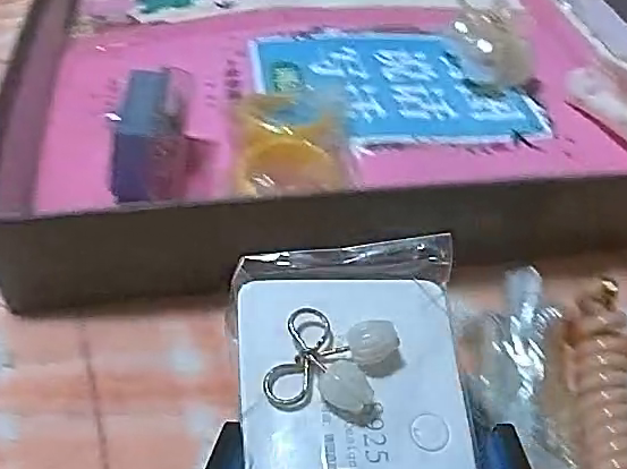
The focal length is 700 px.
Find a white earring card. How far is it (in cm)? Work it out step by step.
Location: (366, 442)
Edge pixels: (245, 450), (472, 424)
Apparent size = sqrt((472 - 245)^2 + (450 - 424)^2) = 228 px
Actual size ≈ 4.0 cm
Distance from the camera = focal length * actual size / apparent size = 700 * 4.0 / 228 = 12.3 cm
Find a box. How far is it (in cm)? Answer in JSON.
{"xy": [365, 209], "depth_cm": 20.5}
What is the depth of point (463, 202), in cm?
21.2
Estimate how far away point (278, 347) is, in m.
0.12
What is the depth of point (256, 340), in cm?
12.3
